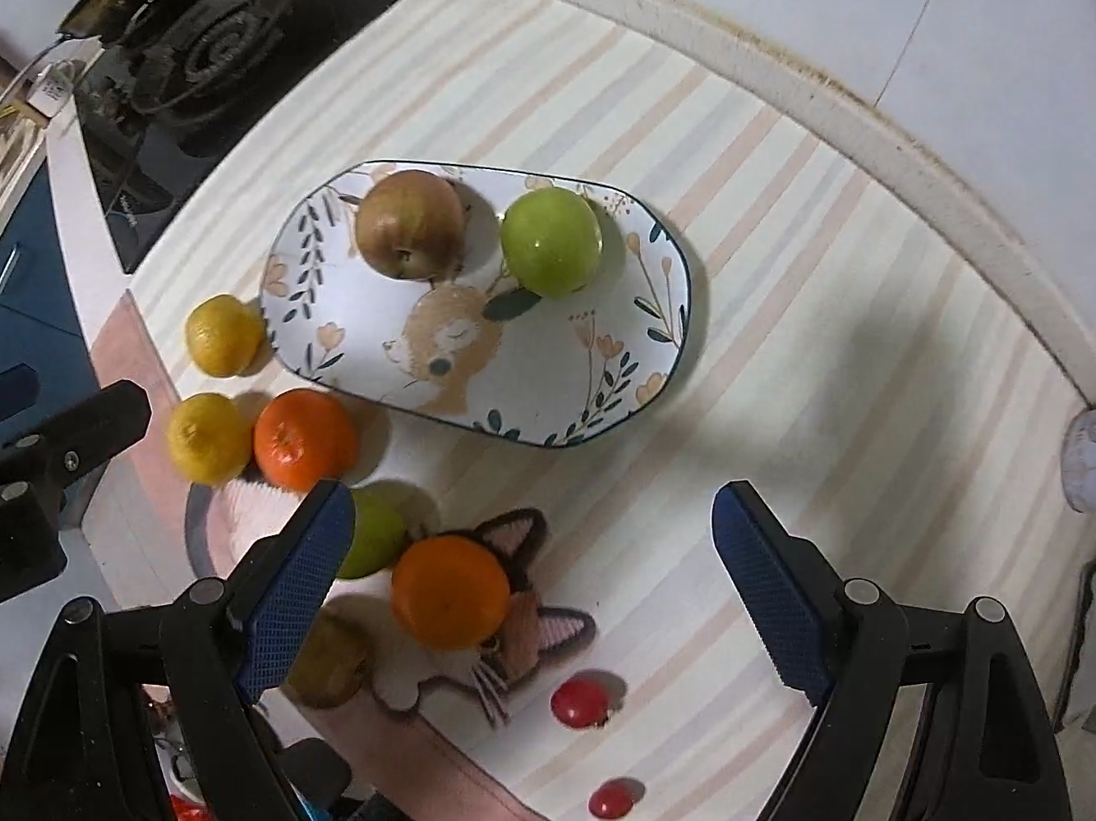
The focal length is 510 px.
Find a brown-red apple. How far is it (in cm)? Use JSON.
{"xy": [410, 225], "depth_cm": 26.6}
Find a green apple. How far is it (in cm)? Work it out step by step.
Pixel: (551, 241)
Opposite edges: (540, 186), (563, 297)
Size in the image = sqrt((563 - 540)^2 + (297 - 186)^2) = 113 px
Real size: about 6.2 cm
Depth = focal length * real size / size in the image = 510 * 6.2 / 113 = 28.0 cm
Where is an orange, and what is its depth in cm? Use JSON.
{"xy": [451, 591], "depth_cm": 23.3}
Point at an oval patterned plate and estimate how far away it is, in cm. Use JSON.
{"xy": [338, 300], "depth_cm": 32.6}
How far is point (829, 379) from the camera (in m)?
0.27
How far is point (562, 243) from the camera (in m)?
0.26
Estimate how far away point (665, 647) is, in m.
0.24
